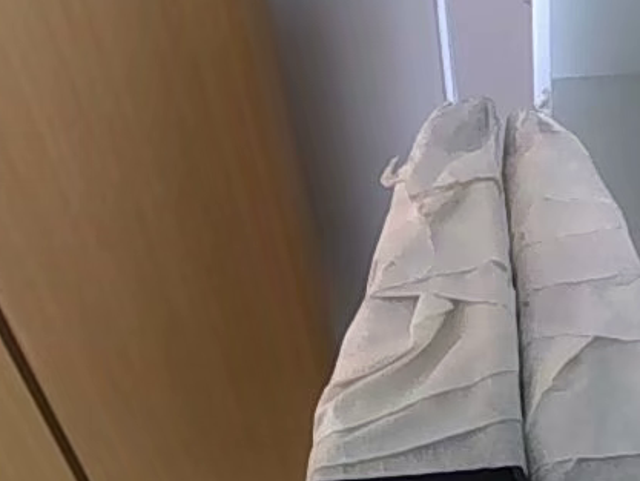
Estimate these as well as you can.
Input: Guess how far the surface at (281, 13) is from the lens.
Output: Its depth is about 51.0 cm.
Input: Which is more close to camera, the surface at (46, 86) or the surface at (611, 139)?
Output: The closer one is the surface at (46, 86).
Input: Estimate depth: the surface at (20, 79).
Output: Close to 37.9 cm.
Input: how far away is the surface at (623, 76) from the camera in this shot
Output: About 113.8 cm.
